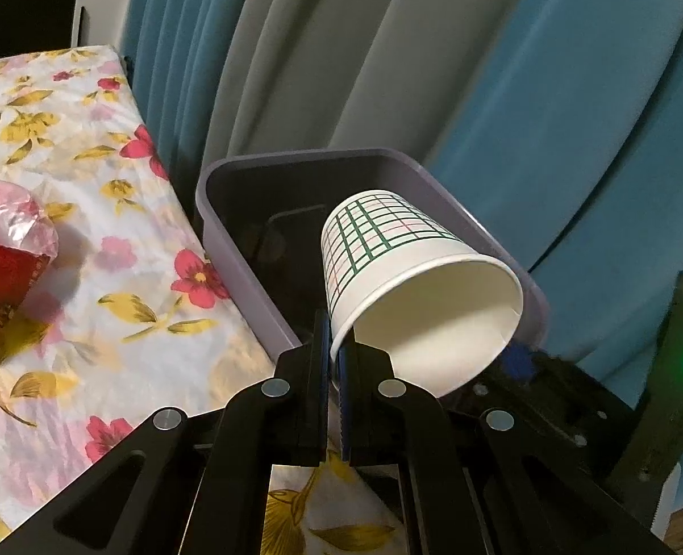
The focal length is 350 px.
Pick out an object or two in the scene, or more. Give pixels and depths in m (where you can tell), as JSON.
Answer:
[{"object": "floral bed sheet", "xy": [71, 386], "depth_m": 0.128}, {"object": "open lilac bin", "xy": [248, 261]}]

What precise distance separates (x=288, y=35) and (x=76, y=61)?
28.9 centimetres

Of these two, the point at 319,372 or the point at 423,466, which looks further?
the point at 319,372

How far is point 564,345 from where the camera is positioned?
25.8 cm

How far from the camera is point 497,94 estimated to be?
266 millimetres

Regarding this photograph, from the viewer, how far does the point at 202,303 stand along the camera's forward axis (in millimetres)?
191

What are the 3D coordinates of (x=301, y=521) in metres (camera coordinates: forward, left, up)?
(0.139, 0.018, -0.121)

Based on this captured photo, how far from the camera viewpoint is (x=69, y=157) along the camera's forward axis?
203 millimetres

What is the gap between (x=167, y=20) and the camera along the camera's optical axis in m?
0.514

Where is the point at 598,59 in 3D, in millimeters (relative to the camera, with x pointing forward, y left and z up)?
(172, -204, 160)

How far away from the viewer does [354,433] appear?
7.3cm

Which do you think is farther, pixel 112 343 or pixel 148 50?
pixel 148 50

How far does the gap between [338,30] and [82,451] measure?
0.406 meters

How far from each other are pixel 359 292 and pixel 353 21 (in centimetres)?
32.2

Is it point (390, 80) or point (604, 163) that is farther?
point (390, 80)

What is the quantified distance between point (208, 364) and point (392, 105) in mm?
284

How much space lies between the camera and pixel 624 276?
206mm

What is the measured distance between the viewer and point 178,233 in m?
0.213
